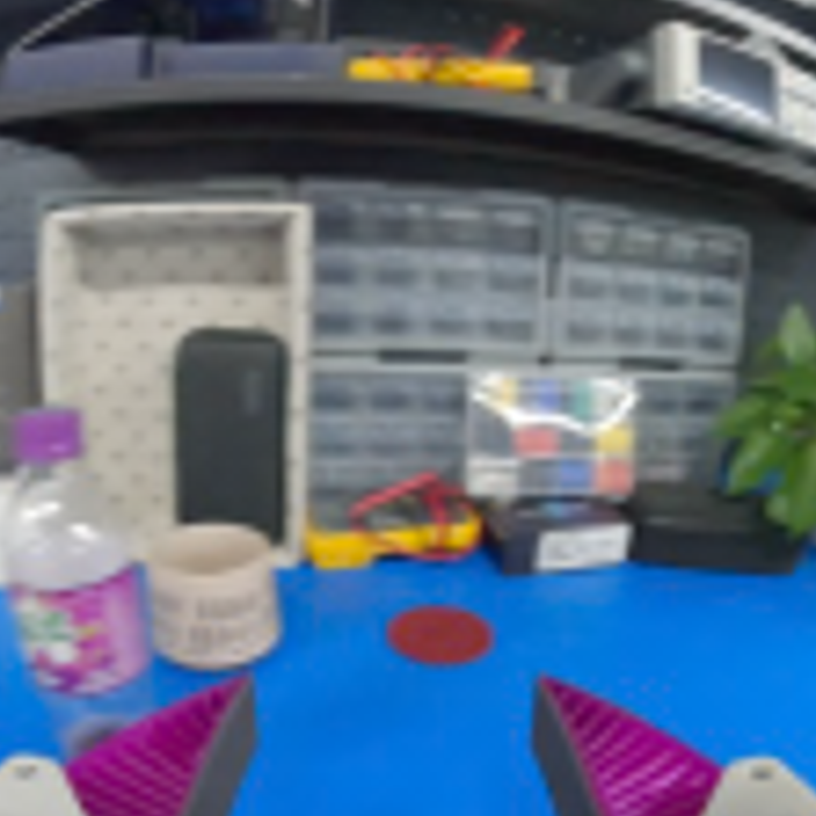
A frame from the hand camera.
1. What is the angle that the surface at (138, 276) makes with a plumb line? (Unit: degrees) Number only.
0
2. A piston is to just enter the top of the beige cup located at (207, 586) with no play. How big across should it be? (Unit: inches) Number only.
3.4
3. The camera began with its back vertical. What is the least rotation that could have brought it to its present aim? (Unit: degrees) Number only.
13
